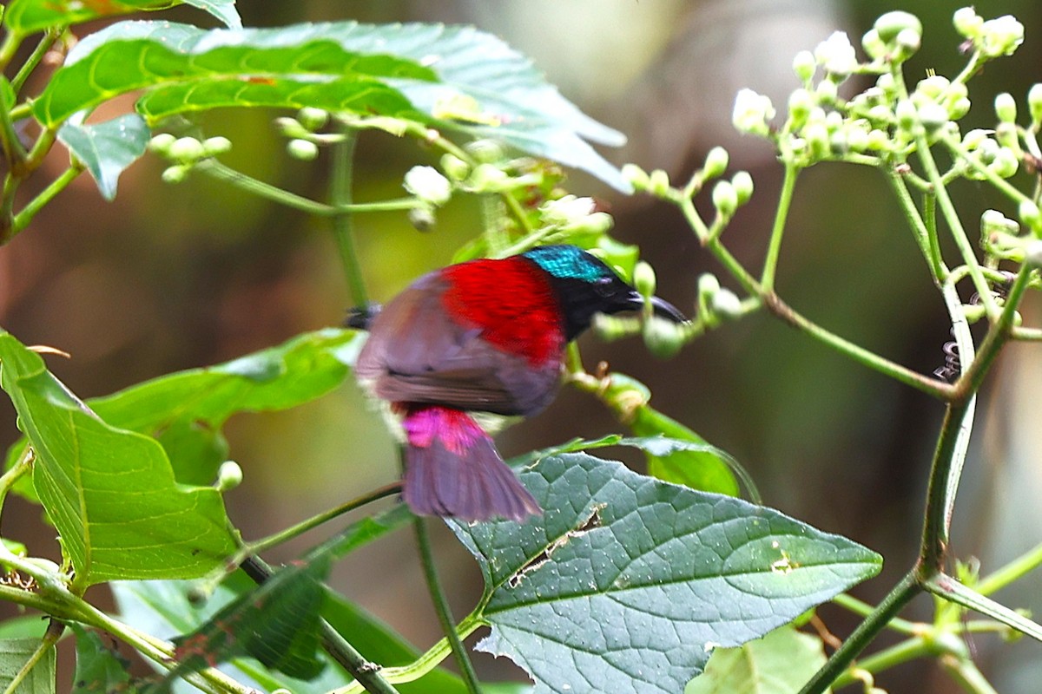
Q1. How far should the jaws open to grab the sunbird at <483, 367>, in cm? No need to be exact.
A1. Approximately 5 cm

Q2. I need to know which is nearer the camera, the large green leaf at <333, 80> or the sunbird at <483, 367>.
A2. The large green leaf

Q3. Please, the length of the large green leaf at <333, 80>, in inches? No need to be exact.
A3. Approximately 4 in

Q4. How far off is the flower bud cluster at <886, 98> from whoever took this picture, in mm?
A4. Approximately 336 mm

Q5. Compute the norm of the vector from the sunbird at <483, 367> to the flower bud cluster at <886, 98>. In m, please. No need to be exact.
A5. Approximately 0.12 m

